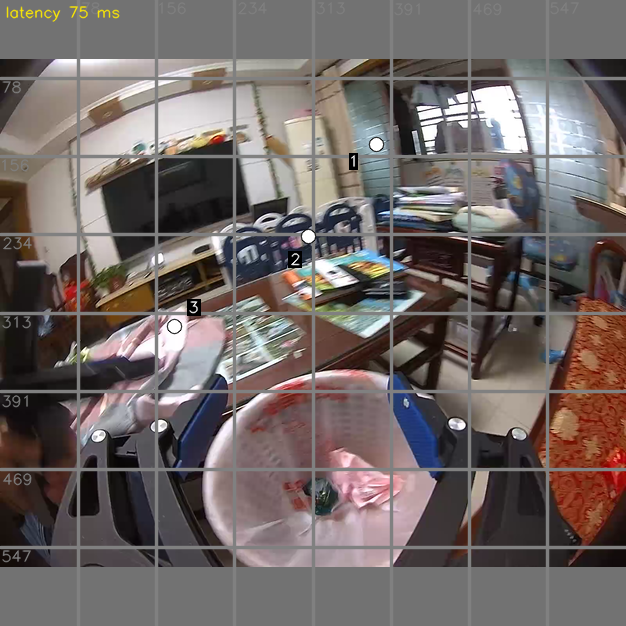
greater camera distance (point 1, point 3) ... point 1
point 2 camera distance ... 1.73 m
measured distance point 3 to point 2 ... 1.34 m
